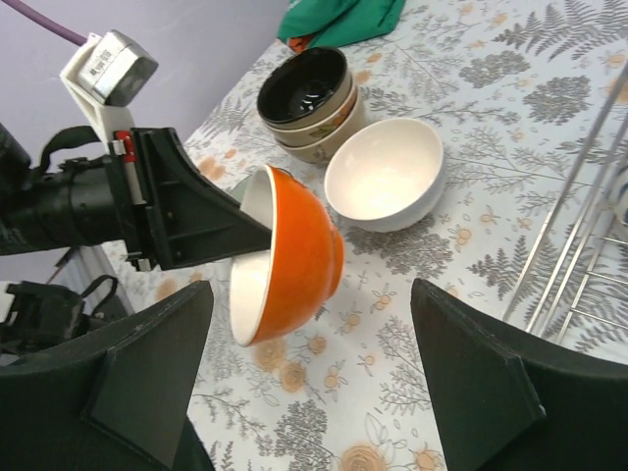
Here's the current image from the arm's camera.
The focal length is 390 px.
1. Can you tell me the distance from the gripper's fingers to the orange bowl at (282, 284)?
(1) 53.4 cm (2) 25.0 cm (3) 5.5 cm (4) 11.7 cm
3
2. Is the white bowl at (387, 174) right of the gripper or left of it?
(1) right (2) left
1
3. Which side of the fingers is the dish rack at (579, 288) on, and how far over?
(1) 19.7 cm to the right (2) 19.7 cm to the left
1
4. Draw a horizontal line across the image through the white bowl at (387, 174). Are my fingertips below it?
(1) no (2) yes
2
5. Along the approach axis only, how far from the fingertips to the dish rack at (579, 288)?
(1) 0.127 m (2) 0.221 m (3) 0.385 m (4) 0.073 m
4
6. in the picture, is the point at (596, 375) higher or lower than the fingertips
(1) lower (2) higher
1
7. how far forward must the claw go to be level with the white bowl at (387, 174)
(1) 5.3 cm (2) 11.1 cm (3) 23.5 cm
3
